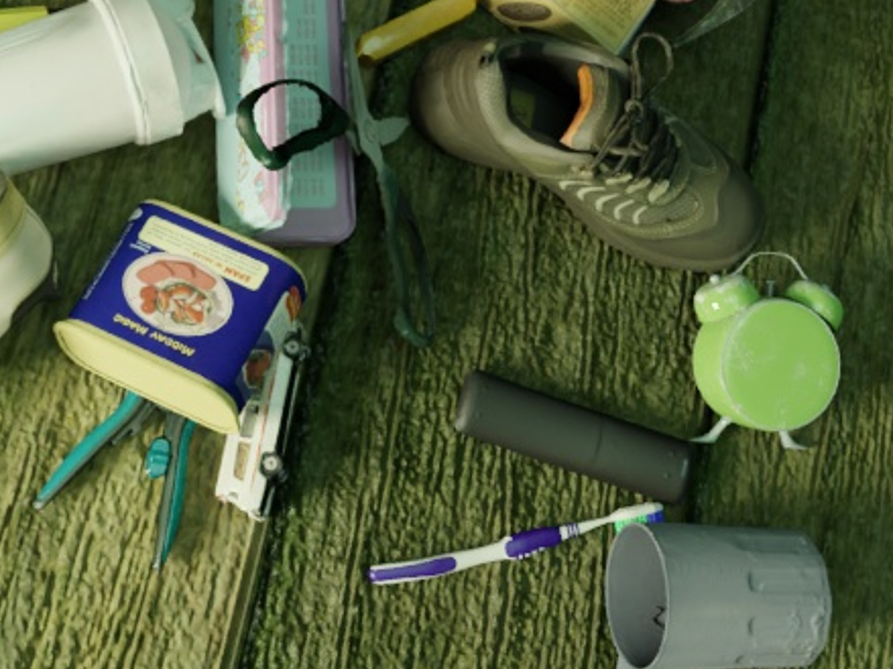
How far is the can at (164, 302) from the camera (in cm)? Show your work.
Opposite edges: (100, 269), (281, 360)
Real size across the view ≈ 11.4 cm
Size in the image = √((281 − 100)² + (360 − 269)²) = 203 px
Focal length ≈ 1870 px
Depth = focal length × real size ÷ size in the image = 1870 × 11.4 ÷ 203 = 105.0 cm
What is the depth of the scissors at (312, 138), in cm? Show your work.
Opposite edges: (240, 100), (432, 334)
Real size across the view ≈ 17.4 cm
Size in the image = √((432 − 240)² + (334 − 100)²) = 303 px
Depth = focal length × real size ÷ size in the image = 1870 × 17.4 ÷ 303 = 107.4 cm
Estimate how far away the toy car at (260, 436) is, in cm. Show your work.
Opposite edges: (296, 331), (253, 520)
Real size across the view ≈ 11.2 cm
Size in the image = √((296 − 253)² + (520 − 331)²) = 194 px
Depth = focal length × real size ÷ size in the image = 1870 × 11.2 ÷ 194 = 108.0 cm
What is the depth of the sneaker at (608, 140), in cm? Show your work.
Opposite edges: (429, 53), (757, 239)
Real size across the view ≈ 22.6 cm
Size in the image = √((757 − 429)² + (239 − 53)²) = 377 px
Depth = focal length × real size ÷ size in the image = 1870 × 22.6 ÷ 377 = 112.1 cm
